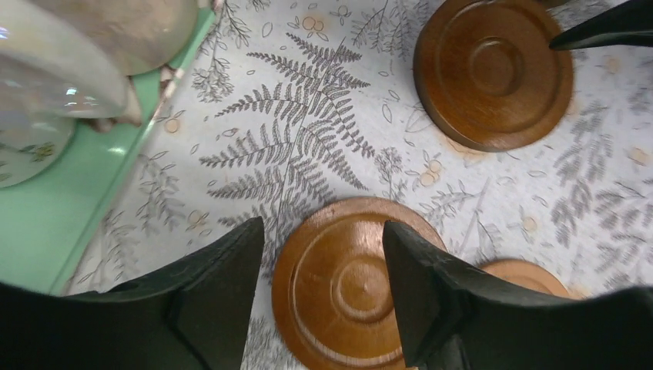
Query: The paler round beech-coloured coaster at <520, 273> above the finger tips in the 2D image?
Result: No.
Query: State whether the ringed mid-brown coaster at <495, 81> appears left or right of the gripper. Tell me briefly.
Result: Right!
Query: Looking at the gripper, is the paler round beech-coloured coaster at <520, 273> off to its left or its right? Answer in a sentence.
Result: For the paler round beech-coloured coaster at <520, 273>, it's right.
